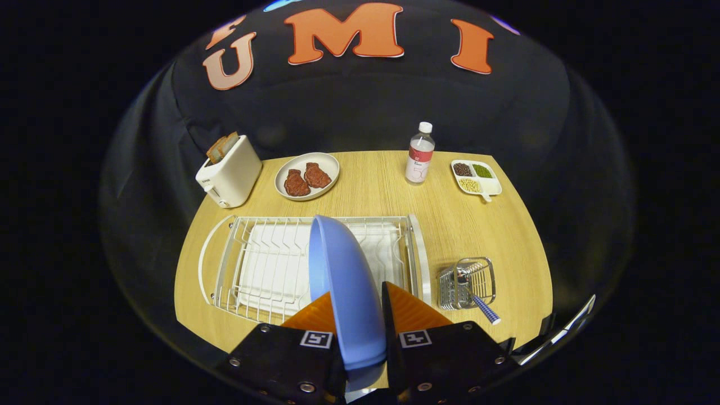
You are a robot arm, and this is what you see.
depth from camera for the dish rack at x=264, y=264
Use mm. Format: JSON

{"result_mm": 344}

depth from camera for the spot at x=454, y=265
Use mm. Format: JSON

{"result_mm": 257}

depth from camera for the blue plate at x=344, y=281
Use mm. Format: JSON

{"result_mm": 90}

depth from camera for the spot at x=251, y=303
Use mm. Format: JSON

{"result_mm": 288}

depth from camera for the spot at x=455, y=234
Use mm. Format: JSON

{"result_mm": 383}

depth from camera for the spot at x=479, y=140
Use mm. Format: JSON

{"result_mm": 551}

